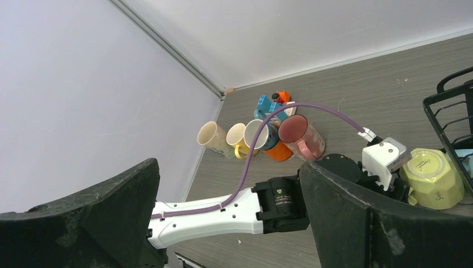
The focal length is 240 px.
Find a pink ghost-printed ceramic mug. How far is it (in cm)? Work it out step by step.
Location: (299, 136)
Opposite edges: (290, 148), (314, 128)
Span in pixels = sqrt((314 - 290)^2 + (148 - 128)^2) = 31 px
True span: about 8.0 cm
Distance from the camera = focal length * true span / span in pixels = 240 * 8.0 / 31 = 61.9 cm
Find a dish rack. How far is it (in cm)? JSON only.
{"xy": [444, 93], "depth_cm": 30.7}
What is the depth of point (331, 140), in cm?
66.9
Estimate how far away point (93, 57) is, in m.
0.810
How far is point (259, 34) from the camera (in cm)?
81.6
